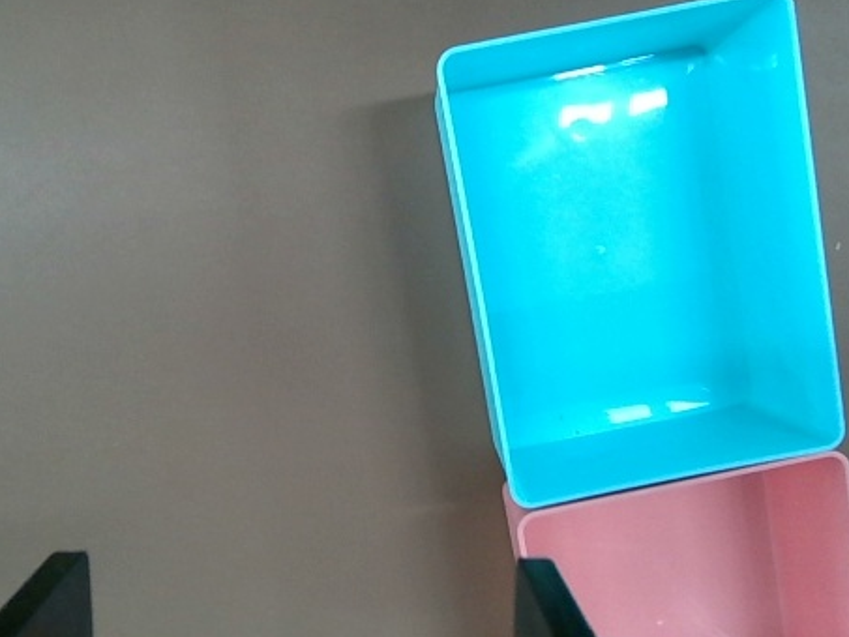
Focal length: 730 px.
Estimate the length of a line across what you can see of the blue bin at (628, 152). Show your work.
Actual size ≈ 31.9 cm
Edges: (608, 20), (687, 474)
Size in the image = √((687 − 608)² + (474 − 20)²) = 461 px
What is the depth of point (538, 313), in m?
0.596
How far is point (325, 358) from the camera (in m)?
0.597
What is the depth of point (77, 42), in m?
0.569
